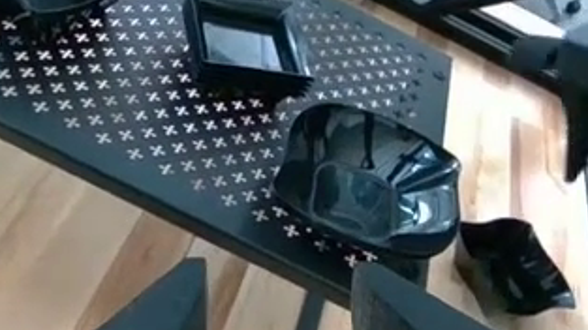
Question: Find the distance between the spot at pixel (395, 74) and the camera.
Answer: 403 mm

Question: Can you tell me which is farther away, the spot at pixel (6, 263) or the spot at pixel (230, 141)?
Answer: the spot at pixel (6, 263)

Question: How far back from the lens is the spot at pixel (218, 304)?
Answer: 419 mm

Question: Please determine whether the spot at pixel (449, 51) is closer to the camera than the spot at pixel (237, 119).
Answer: nope

